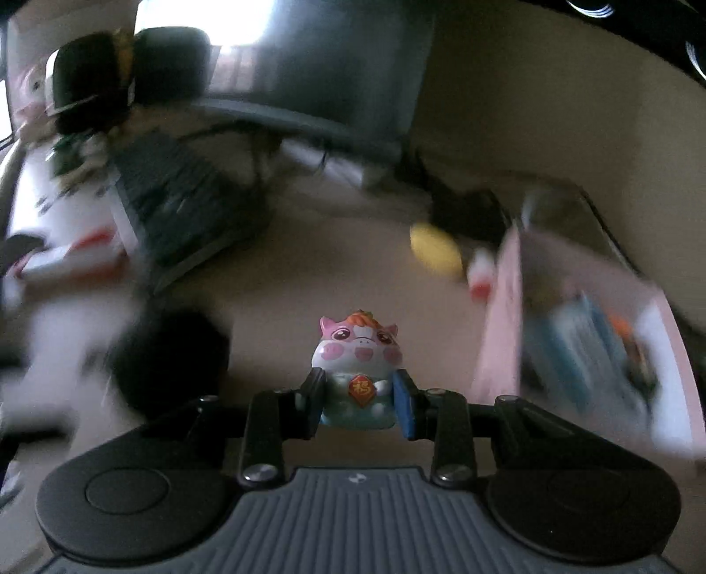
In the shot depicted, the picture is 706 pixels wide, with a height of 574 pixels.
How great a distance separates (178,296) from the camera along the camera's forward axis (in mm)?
264

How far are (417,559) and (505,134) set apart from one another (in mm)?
419

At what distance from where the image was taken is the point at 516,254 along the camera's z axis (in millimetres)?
252

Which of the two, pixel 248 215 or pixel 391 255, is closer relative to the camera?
pixel 248 215

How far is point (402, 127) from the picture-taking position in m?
0.278

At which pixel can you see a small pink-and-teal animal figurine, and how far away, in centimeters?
(357, 371), 12.1 centimeters

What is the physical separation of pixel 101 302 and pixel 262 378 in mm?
187

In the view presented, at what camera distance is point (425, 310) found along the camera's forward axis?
28.2 cm

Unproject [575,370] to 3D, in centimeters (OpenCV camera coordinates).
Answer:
(15.2, 4.9, 19.3)

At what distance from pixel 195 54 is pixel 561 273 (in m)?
0.617

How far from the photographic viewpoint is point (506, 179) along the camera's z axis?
1.195 feet

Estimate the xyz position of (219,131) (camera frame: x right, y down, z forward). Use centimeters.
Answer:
(-26.1, -31.7, 52.8)

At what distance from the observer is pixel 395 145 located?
11.45 inches

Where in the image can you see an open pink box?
(573,309)

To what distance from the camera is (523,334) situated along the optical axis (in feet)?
0.684

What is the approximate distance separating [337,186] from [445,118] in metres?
0.172

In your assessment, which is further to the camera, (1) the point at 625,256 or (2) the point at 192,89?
(2) the point at 192,89

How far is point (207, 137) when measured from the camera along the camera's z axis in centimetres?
52.3
